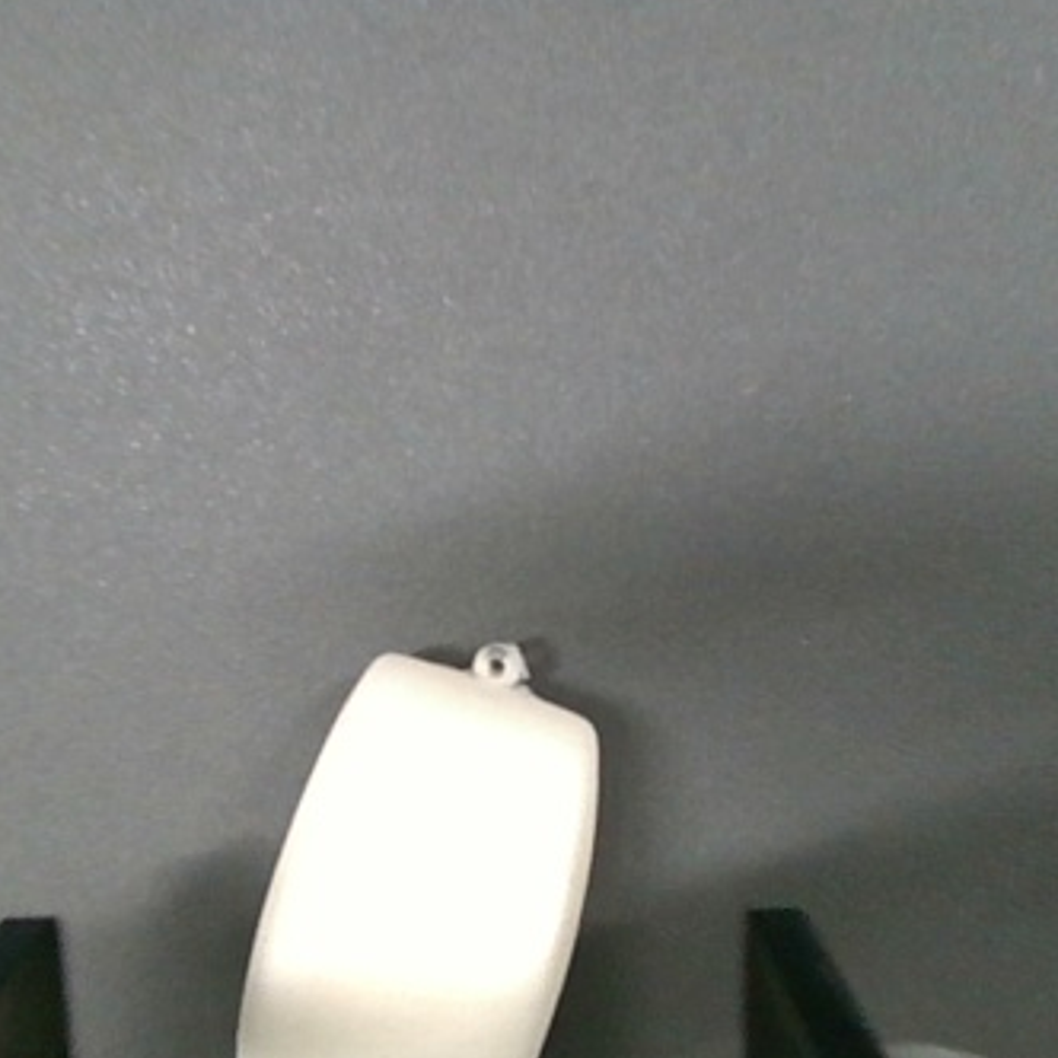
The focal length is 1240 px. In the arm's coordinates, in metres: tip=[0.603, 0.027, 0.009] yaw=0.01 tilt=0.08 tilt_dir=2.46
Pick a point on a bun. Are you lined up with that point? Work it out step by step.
Bun: at (425, 913)
Going straight down, the gripper lands at: (410, 1000)
Offset right in the image ≈ 0.004 m
Offset up in the image ≈ 0.017 m
Image right, in the arm's axes = (cos(yaw), sin(yaw)) = (cos(0.01), sin(0.01)) = (1.000, 0.010)
Image up, in the arm's axes = (-sin(yaw), cos(yaw)) = (-0.010, 1.000)
Move = offset right × image right + offset up × image up = 0.004 × (1.000, 0.010) + 0.017 × (-0.010, 1.000) = (0.004, 0.017) m
Goal = tip + move = (0.603, 0.027) + (0.004, 0.017) = (0.607, 0.044) m
Distance to move = √(0.004² + 0.017²) = 0.017 m
Lined up (within 0.02 m)? 0.017 < 0.02, so yes
